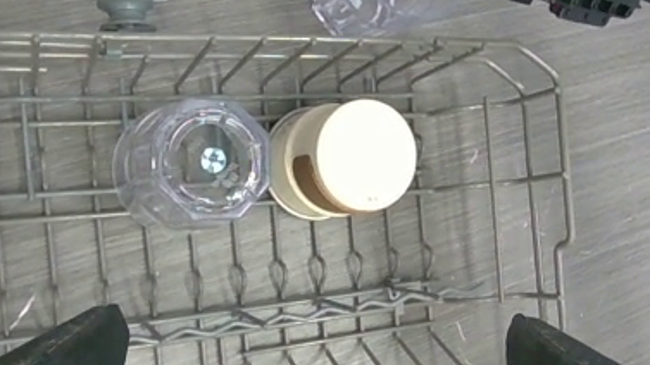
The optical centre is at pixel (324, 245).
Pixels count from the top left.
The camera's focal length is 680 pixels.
Prompt: Relative to the point where the closed fingertips meet, find the position of the tan-brown opaque cup along the camera axes x right, y down, z forward. Give the answer in centimetres.
Response: [1.4, -6.8, 23.4]

